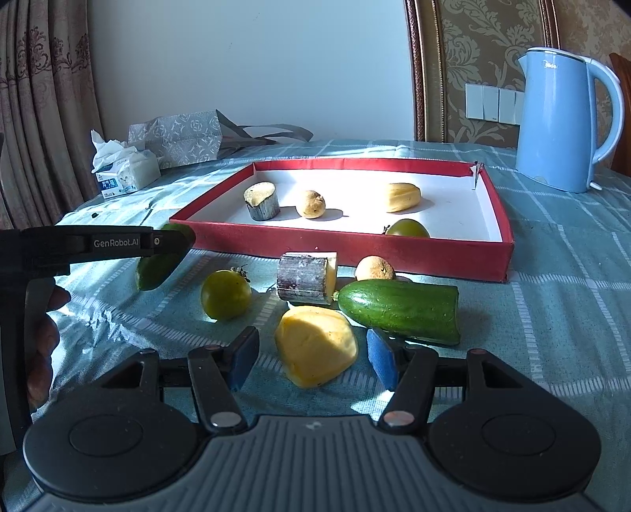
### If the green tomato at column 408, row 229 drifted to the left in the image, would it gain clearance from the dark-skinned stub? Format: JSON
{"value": "no"}

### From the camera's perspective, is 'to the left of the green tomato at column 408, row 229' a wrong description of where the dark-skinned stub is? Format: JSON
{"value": "no"}

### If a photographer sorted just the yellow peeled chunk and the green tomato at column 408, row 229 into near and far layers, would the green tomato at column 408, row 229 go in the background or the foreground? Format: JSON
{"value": "the background"}

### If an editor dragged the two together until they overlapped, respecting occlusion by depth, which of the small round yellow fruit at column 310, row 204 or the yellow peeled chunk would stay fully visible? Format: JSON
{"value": "the yellow peeled chunk"}

